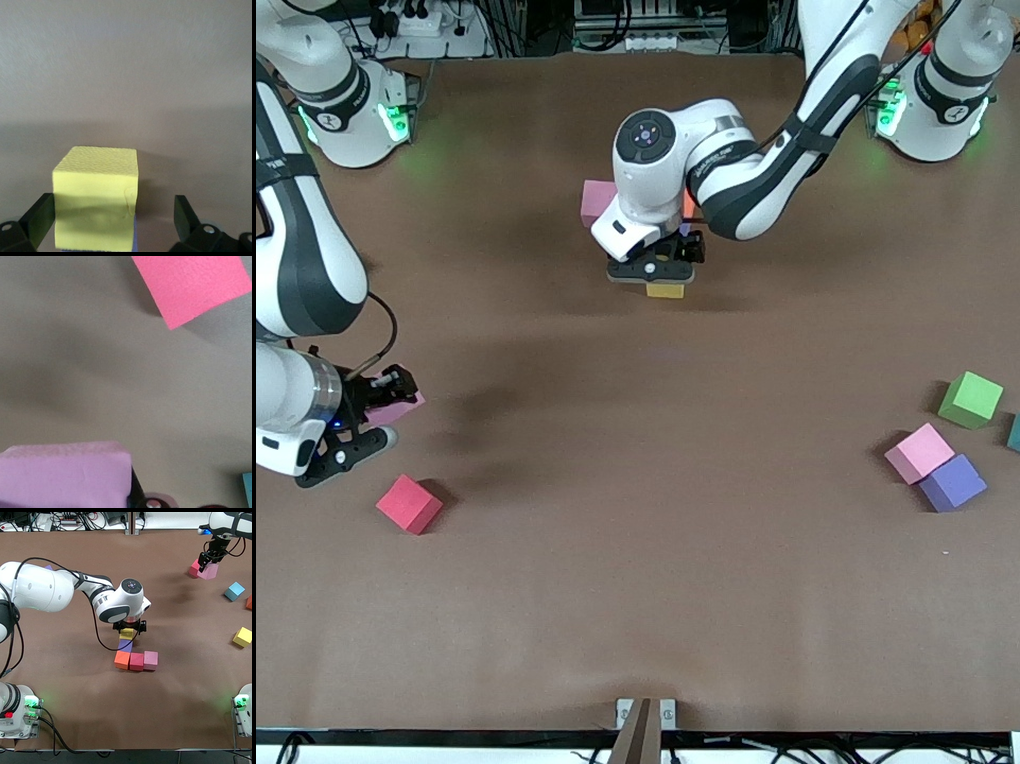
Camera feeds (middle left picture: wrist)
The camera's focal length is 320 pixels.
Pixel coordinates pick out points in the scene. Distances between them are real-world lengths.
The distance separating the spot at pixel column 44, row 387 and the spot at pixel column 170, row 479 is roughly 157 mm.
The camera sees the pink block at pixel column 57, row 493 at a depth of 124 mm.
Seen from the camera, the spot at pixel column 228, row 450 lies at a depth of 315 mm.
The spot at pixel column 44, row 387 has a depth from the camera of 318 mm.
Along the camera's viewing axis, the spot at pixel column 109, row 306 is 284 mm out.
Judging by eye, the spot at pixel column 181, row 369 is 295 mm from the camera.
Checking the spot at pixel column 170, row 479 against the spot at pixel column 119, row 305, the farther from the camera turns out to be the spot at pixel column 170, row 479.
